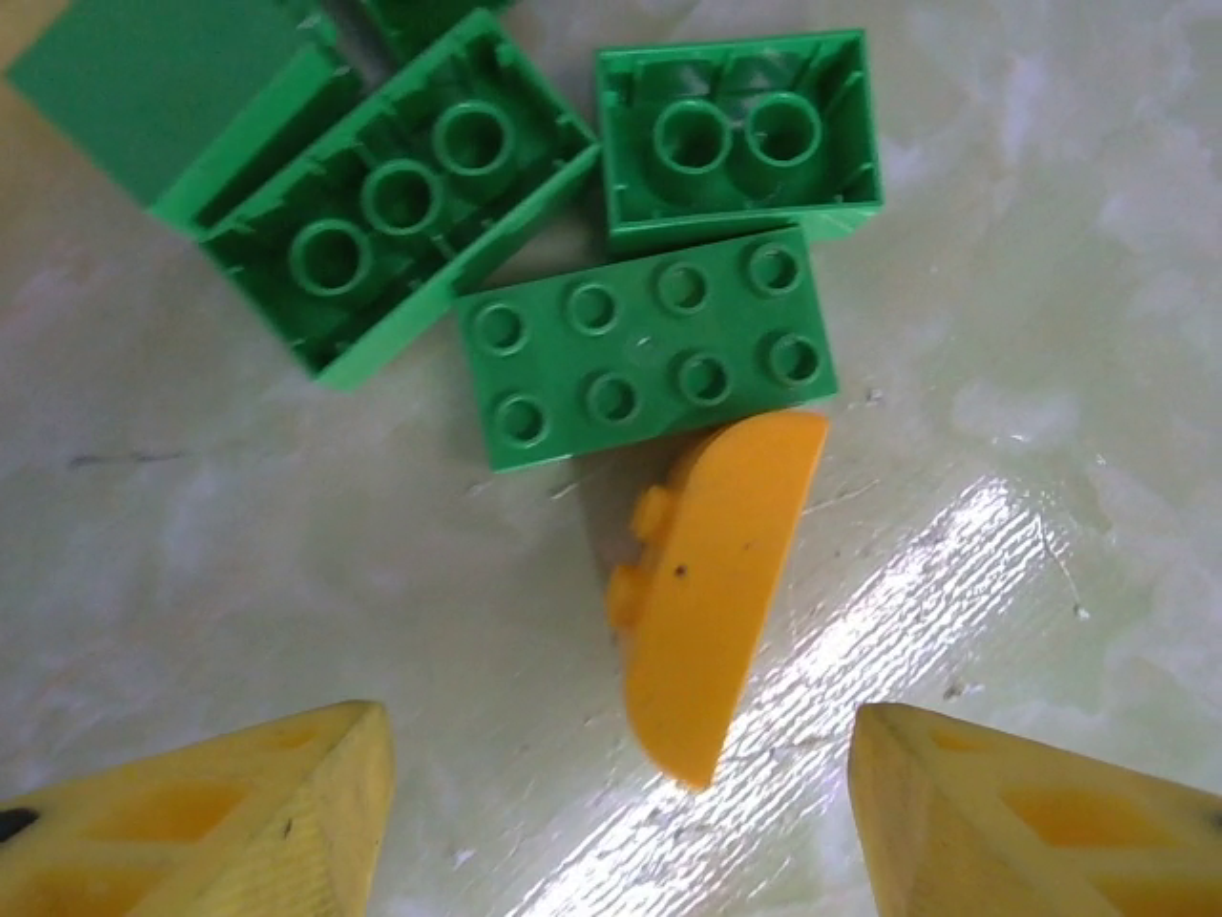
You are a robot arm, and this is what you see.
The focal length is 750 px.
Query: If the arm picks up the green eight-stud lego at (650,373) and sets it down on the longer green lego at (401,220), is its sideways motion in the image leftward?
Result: Yes
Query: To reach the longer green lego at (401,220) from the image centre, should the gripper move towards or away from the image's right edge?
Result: Away from
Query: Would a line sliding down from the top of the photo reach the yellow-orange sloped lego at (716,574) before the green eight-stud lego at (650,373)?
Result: No
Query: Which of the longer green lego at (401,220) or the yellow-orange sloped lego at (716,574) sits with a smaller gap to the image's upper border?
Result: The longer green lego
